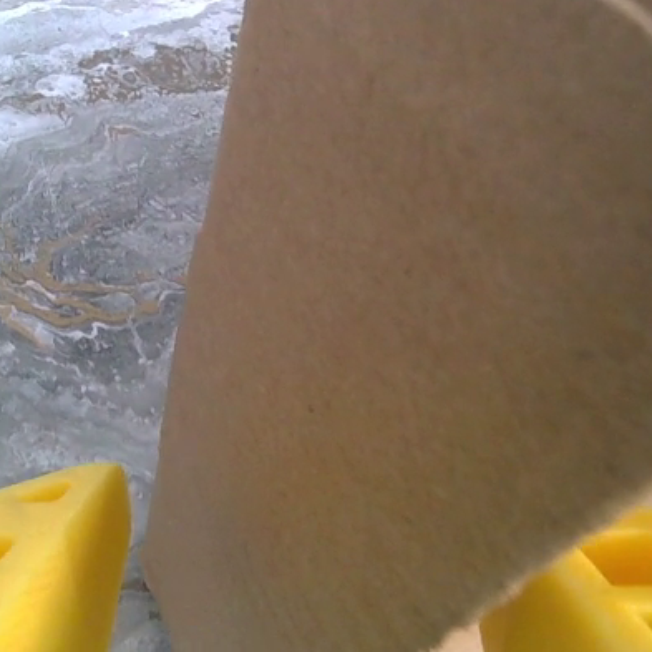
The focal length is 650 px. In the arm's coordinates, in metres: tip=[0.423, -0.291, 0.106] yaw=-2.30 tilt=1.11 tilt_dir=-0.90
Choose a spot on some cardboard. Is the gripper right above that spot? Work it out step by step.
Cardboard: pixel (500, 274)
Going straight down, the gripper lands at: (294, 499)
Gap right in the image ~ -0.003 m
Gap up in the image ~ 0.001 m
Image right, in the arm's axes = (cos(yaw), sin(yaw)) = (cos(-2.30), sin(-2.30)) = (-0.666, -0.746)
Image up, in the arm's axes = (-sin(yaw), cos(yaw)) = (0.746, -0.666)
Move = gap right * image right + gap up * image up = -0.003 * (-0.666, -0.746) + 0.001 * (0.746, -0.666) = (0.003, 0.002) m
New position = tip + move = (0.423, -0.291) + (0.003, 0.002) = (0.426, -0.289) m
Length of the move = sqrt(0.003**2 + 0.002**2) = 0.004 m
Lined up (within 0.02 m)? 0.004 < 0.02, so yes
